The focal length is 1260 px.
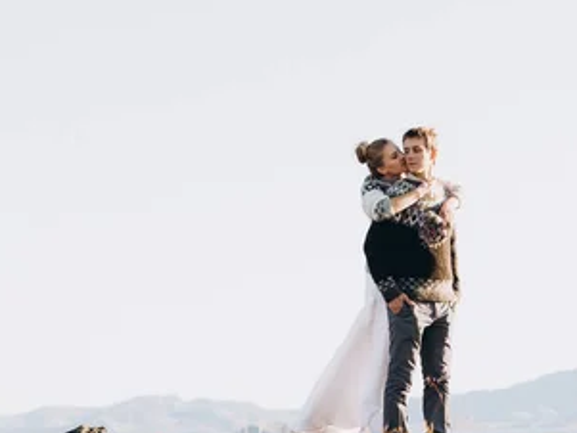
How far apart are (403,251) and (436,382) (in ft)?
5.72

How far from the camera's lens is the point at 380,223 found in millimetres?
15075

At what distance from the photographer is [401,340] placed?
15.0 m

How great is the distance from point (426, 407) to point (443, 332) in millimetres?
1010

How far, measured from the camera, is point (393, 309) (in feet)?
49.6

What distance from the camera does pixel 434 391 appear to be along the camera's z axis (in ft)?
50.7

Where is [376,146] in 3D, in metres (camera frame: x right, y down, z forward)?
(1.05, -0.83, 14.87)

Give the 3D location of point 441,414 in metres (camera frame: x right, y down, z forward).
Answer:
(1.89, 2.45, 15.35)

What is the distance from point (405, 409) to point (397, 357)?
684 millimetres

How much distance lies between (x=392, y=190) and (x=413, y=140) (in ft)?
2.07

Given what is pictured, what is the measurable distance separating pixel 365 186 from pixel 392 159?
46cm

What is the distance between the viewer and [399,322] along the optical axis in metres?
15.0

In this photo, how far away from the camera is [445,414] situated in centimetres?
1534

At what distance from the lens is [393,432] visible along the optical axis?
1523 centimetres

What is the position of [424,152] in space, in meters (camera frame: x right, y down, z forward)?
(1.59, -0.75, 14.59)

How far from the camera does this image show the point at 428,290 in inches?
592

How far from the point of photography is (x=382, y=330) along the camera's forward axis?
16.1 metres

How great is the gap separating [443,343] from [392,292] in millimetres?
1011
